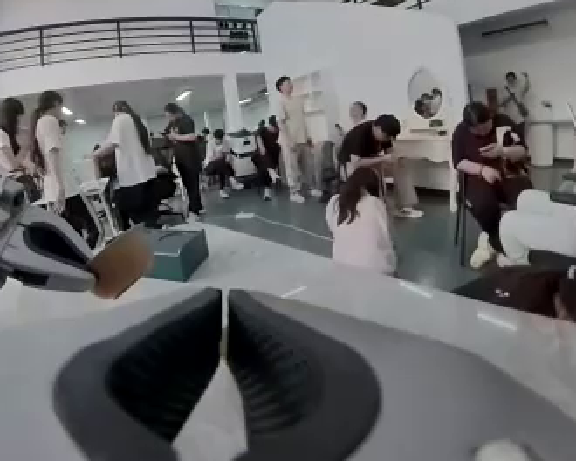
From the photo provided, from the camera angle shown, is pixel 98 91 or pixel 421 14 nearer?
pixel 421 14

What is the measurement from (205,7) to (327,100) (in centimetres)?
371.7

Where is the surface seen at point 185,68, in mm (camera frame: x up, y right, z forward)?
(3276, -2012, 4413)

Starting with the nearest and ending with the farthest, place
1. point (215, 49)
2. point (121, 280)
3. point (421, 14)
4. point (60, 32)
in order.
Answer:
point (121, 280) → point (421, 14) → point (60, 32) → point (215, 49)

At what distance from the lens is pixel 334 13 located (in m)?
3.29

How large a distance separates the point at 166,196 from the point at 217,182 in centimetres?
191.0

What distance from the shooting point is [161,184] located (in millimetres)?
3013

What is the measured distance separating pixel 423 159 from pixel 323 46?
2435mm

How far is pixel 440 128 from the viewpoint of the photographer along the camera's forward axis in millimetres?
2850

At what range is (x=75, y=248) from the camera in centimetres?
24.2

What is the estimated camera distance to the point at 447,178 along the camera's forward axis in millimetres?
3037

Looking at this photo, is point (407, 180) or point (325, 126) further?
point (325, 126)

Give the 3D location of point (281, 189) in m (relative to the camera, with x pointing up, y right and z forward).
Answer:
(0.695, -0.094, 4.548)

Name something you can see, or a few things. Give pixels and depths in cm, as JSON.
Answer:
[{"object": "green box", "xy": [180, 252], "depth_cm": 58.5}]

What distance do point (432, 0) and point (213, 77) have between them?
4621mm

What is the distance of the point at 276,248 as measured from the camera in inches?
29.73

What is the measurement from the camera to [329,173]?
3.63 metres

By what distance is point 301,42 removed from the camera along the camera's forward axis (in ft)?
13.22
